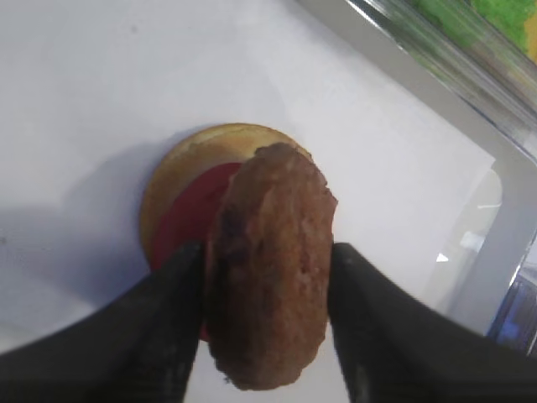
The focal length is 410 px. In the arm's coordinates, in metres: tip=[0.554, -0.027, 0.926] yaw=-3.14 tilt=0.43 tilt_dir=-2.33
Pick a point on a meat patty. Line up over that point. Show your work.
Meat patty: pixel (268, 297)
Going straight down, the gripper lands at: (269, 272)
Error right in the image ≈ -0.006 m
Error up in the image ≈ -0.001 m
Image right, in the arm's axes = (cos(yaw), sin(yaw)) = (cos(-3.14), sin(-3.14)) = (-1.000, -0.002)
Image up, in the arm's axes = (-sin(yaw), cos(yaw)) = (0.002, -1.000)
Move = error right · image right + error up · image up = -0.006 · (-1.000, -0.002) + (-0.001) · (0.002, -1.000) = (0.006, 0.001) m
Target = tip + move = (0.554, -0.027) + (0.006, 0.001) = (0.560, -0.026) m
Distance to move = √(0.006² + 0.001²) = 0.006 m
Lined up already (within 0.02 m)? 0.006 < 0.02, so yes
